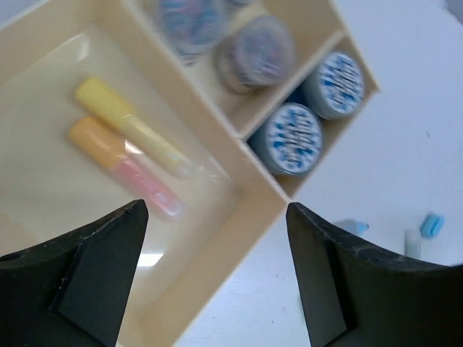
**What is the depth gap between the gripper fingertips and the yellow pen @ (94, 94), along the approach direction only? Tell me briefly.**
About 11.1 cm along the axis.

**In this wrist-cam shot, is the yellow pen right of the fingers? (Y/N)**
N

